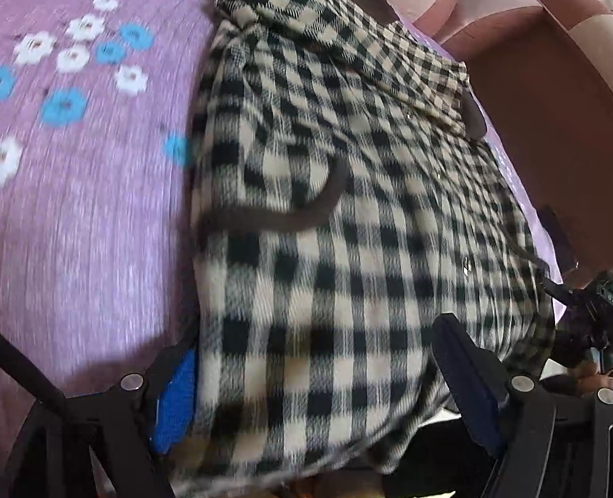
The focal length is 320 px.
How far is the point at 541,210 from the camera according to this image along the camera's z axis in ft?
1.983

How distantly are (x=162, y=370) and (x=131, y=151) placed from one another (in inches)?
3.46

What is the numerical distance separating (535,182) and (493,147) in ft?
0.697

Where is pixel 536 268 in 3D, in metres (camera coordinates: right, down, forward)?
(0.292, 0.029, 0.338)

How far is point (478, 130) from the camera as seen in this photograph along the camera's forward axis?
1.302ft

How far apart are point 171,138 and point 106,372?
0.329 feet

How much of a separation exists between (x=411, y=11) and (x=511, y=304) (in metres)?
0.710

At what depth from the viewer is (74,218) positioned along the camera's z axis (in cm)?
9.3

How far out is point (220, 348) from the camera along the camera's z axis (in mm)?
102

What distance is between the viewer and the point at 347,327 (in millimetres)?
146

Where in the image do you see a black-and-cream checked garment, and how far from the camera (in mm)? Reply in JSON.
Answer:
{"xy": [342, 206], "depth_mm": 171}

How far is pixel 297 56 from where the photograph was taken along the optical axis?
0.721ft

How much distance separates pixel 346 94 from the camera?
0.751ft

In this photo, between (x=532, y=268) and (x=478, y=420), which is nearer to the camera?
(x=478, y=420)

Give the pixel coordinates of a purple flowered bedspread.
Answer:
(40, 151)

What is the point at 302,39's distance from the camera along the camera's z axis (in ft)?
0.728

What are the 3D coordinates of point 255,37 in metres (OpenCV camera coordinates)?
(-0.037, -0.142, 0.184)

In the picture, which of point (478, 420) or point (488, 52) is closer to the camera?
point (478, 420)

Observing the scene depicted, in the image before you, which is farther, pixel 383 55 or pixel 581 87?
pixel 581 87
